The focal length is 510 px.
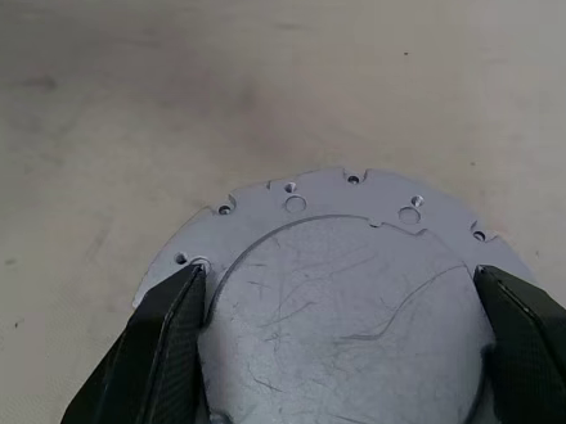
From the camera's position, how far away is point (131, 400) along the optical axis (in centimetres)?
6.8

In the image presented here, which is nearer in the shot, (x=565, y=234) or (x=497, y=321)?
(x=497, y=321)

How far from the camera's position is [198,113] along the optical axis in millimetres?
164

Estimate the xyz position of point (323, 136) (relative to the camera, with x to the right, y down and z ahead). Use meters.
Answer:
(0.013, -0.023, 0.157)

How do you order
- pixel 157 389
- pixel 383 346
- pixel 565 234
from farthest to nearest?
pixel 565 234 → pixel 383 346 → pixel 157 389

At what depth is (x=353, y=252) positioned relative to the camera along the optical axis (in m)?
0.103

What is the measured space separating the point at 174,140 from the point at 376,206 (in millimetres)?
75

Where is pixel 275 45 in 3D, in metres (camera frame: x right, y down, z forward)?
(-0.002, -0.058, 0.177)

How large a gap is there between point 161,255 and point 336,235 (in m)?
0.038

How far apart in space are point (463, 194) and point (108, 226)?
0.329 feet

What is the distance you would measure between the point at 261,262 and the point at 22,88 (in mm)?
121

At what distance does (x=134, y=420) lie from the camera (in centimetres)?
6.6

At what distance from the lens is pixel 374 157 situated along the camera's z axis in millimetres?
152

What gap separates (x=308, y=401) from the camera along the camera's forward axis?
0.285ft

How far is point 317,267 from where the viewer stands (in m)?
0.101

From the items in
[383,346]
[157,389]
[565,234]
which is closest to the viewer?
[157,389]

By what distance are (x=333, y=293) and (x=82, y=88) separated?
0.120 metres

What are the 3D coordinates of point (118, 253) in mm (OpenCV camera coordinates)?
(-44, 11, 137)

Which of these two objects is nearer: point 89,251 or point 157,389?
point 157,389

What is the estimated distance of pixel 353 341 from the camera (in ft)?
0.301

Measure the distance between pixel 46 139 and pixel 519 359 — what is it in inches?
5.71

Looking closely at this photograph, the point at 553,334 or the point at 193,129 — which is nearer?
the point at 553,334

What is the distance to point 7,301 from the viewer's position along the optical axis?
13.0cm
